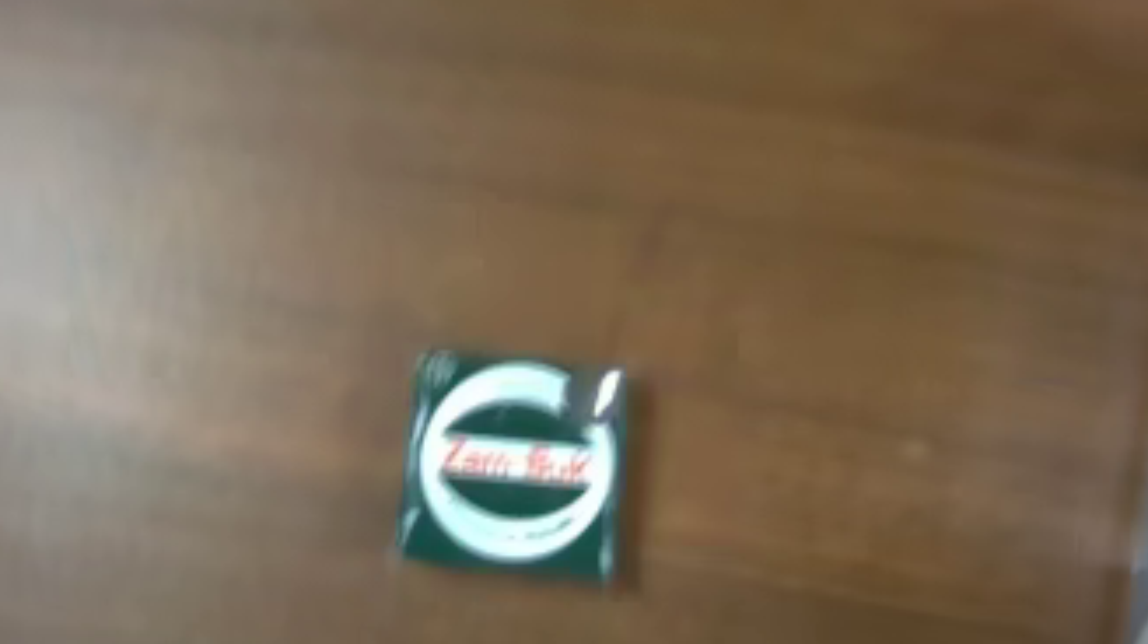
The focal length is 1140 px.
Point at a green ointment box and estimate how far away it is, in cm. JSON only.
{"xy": [519, 456], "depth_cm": 33.3}
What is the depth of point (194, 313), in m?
0.367
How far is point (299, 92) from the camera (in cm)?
37.8
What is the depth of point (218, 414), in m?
0.362
